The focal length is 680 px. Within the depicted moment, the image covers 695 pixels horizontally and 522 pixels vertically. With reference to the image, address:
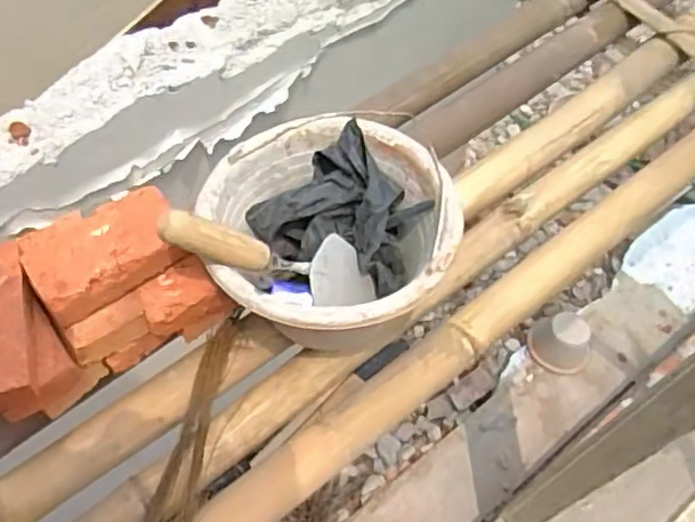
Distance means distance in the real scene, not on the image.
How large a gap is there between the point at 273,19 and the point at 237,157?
68.9 cm

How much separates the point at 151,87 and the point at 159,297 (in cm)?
61.8

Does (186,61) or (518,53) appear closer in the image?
(518,53)

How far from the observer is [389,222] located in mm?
740

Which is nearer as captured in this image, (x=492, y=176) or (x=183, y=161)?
(x=492, y=176)

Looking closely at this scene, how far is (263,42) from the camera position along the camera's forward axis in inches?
51.45

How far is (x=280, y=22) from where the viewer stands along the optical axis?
1.32 meters

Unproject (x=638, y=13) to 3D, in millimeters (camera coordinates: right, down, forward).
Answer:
(444, -381, 1106)

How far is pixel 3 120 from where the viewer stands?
1138 millimetres

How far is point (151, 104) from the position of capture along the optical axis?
3.901 feet

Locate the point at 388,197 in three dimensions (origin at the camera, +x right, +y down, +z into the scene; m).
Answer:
(0.040, -0.063, 0.687)

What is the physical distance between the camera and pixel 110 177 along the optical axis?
1.22m

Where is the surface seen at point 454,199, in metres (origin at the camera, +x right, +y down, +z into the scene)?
(0.104, -0.061, 0.690)

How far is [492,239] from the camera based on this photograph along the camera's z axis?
2.891 feet

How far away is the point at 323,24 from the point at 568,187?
2.196ft

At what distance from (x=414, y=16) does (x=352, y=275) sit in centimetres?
100.9

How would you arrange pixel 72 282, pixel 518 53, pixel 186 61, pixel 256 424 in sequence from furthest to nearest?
pixel 186 61
pixel 518 53
pixel 256 424
pixel 72 282

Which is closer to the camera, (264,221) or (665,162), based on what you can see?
(264,221)

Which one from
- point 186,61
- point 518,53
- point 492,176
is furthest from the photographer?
point 186,61

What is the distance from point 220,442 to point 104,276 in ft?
0.72

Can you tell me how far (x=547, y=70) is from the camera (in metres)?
1.06

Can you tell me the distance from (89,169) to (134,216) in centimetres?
55.9

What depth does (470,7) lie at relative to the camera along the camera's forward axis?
1.58 meters
